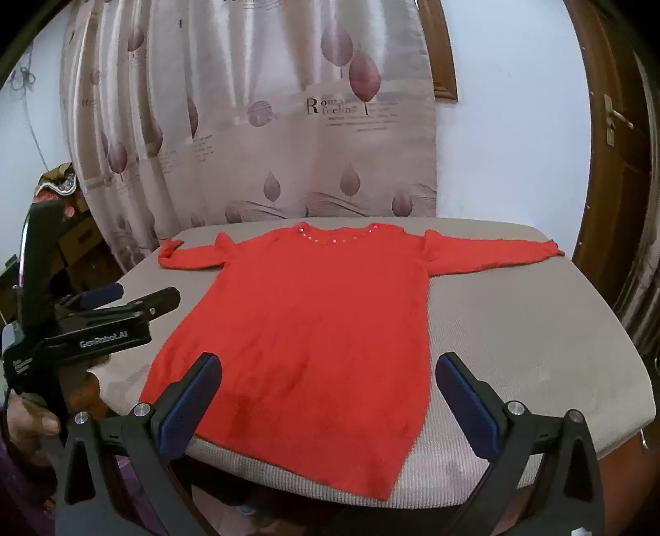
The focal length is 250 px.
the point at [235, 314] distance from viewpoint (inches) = 15.6
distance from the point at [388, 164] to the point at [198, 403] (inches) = 25.0
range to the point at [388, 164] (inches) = 23.0
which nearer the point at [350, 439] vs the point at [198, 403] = point at [198, 403]
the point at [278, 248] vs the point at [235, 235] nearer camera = point at [278, 248]
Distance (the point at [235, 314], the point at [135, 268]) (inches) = 19.2
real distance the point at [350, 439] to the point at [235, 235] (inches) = 24.3
